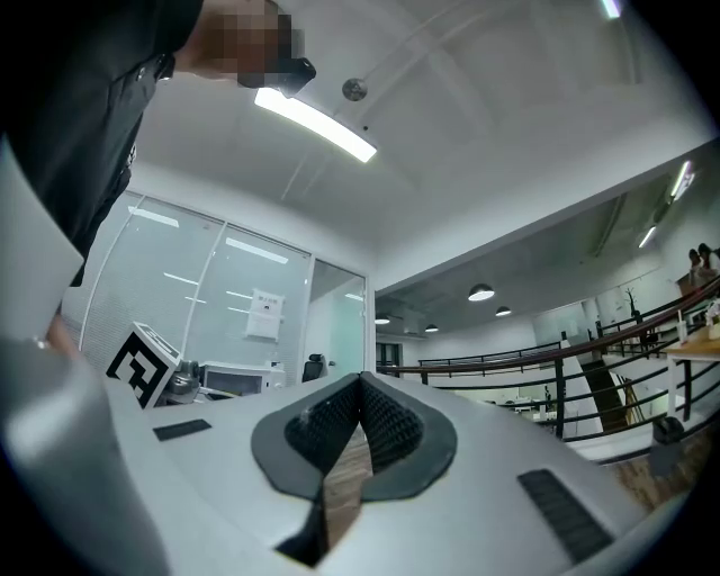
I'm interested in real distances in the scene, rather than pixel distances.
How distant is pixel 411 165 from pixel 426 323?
6024 millimetres

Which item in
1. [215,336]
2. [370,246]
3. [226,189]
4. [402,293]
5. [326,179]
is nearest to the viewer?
[215,336]

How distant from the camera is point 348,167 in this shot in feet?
7.212

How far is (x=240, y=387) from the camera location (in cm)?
85.8

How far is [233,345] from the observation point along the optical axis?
1.315 m

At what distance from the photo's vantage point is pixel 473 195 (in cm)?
174.9

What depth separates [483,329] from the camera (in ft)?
17.463

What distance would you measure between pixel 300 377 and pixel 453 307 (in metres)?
6.403

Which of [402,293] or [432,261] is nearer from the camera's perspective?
[432,261]

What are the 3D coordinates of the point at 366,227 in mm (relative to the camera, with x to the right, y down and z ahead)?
(109, -1162, 3102)

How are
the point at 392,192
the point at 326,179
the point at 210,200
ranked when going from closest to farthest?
the point at 210,200 → the point at 326,179 → the point at 392,192

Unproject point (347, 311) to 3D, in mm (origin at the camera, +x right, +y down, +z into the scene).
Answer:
(-213, 347, 2709)

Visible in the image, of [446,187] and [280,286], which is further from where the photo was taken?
[446,187]

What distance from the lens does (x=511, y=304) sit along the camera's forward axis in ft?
15.560

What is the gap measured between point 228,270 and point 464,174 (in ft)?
10.278

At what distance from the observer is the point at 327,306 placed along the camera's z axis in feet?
8.908

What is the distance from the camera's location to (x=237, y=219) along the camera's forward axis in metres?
1.647

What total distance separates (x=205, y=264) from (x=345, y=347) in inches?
83.39

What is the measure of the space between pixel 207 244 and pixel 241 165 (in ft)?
4.453

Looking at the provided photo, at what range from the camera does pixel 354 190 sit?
8.347 feet

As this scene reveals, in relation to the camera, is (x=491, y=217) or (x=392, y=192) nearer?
(x=491, y=217)

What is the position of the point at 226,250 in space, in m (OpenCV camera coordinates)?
(-1.398, -0.410, 1.497)

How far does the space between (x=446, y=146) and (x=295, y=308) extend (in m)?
3.040
